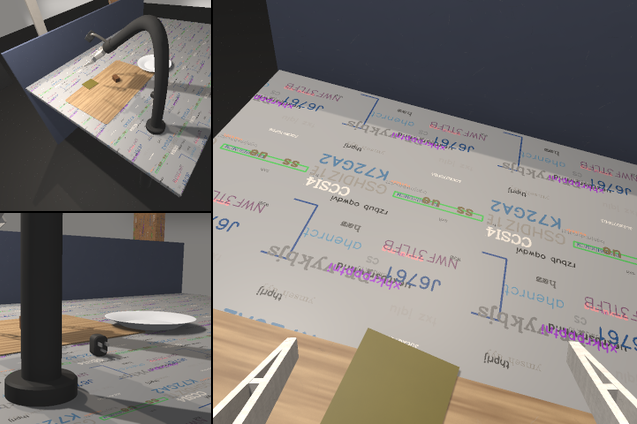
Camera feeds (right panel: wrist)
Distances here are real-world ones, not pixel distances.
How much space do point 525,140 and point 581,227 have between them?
149 millimetres

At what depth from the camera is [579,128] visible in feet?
1.717

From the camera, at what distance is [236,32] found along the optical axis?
6.606ft

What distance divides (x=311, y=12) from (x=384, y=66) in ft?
0.362

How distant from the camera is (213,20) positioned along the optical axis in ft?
6.753

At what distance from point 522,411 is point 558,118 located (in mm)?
370

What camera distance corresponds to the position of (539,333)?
1.154ft

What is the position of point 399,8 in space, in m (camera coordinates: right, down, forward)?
(-0.030, -0.243, 0.463)

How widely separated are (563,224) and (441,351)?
0.209 meters

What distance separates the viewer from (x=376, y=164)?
458mm

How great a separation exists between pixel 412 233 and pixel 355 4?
293mm

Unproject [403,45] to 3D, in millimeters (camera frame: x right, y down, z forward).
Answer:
(-27, -214, 495)

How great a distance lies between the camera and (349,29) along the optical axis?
49.7 cm

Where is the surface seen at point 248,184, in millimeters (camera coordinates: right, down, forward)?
(-189, -30, 413)

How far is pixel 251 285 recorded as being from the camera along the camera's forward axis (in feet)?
1.125

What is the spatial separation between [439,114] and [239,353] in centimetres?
37.8

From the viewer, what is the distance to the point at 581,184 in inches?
19.11

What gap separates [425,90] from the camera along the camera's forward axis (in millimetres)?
537
